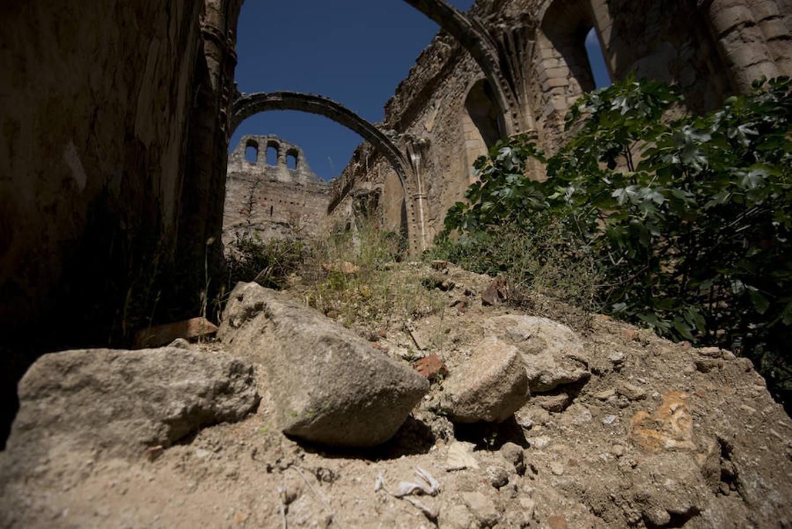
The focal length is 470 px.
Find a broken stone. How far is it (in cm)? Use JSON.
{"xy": [126, 400], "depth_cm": 82.5}
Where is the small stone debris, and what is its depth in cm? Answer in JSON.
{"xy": [173, 332], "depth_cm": 120.3}
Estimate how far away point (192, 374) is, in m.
0.904
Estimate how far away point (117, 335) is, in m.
1.085
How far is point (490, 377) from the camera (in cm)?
115.7
